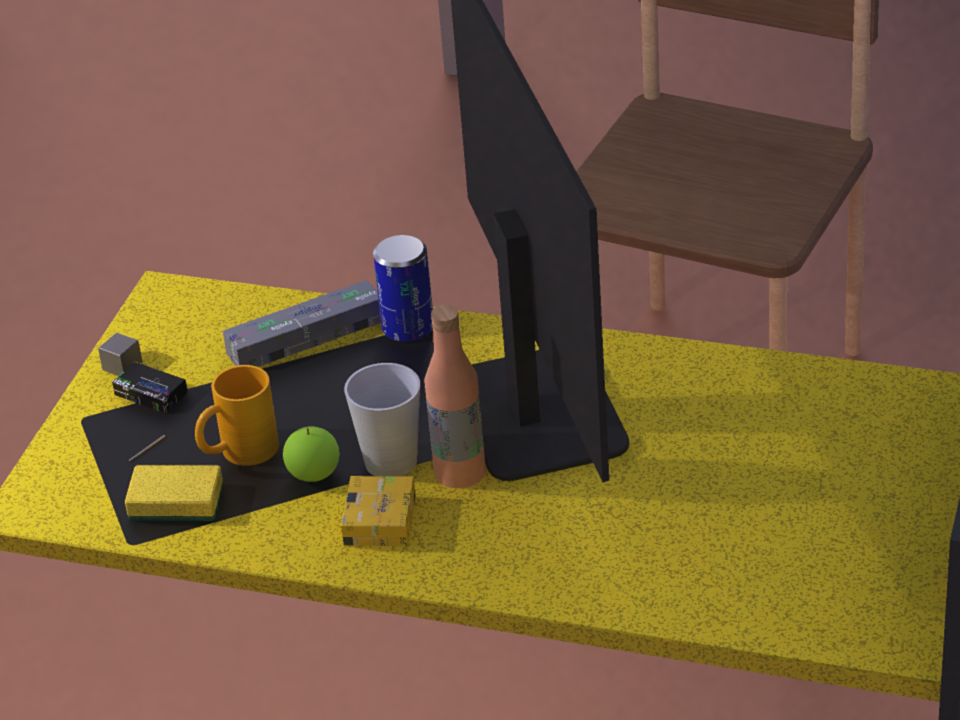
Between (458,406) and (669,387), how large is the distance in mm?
318

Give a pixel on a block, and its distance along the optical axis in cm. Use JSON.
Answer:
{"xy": [119, 353], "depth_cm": 307.1}

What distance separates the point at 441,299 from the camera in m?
4.716

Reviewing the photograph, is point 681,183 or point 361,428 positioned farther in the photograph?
point 681,183

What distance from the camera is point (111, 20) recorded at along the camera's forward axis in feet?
18.498

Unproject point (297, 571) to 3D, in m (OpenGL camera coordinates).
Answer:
(-0.204, -0.236, -2.790)

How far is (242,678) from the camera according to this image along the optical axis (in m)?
3.954

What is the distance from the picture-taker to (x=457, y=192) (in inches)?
196.71

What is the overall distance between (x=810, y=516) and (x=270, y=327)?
2.379 ft

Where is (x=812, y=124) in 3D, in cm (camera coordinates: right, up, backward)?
(56.8, 40.2, -426.4)

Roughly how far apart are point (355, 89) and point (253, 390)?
2.459 metres

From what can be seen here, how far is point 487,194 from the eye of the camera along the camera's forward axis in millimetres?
2984

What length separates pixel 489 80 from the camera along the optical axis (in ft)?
9.254

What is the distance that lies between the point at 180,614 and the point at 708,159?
1160mm

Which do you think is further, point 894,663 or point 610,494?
point 610,494

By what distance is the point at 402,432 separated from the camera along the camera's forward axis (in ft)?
9.378

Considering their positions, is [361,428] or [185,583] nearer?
[361,428]

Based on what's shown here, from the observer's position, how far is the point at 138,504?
9.381 feet

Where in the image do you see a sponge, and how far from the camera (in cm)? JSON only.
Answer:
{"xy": [174, 493], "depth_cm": 286.4}
